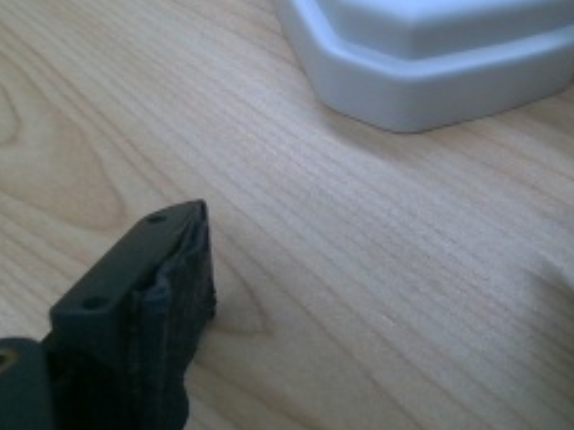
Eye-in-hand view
the depth at pixel (x=438, y=294)?
A: 105mm
B: 224mm
A: 105mm
I want to know how far pixel (x=8, y=215) is from the camera.
A: 58mm
B: 124mm
B: 124mm
distance from camera to pixel (x=165, y=105)?
A: 43mm
B: 134mm
C: 76mm
D: 25mm
B: 134mm
Between pixel (x=289, y=1) and pixel (x=555, y=1), what's closest to the camera?
A: pixel (x=289, y=1)
B: pixel (x=555, y=1)
B: pixel (x=555, y=1)
What's the camera depth reading for pixel (x=443, y=403)?
A: 96mm
B: 200mm
A: 96mm
How far does the camera sit from pixel (x=373, y=416)?
A: 96mm
B: 54mm
A: 96mm
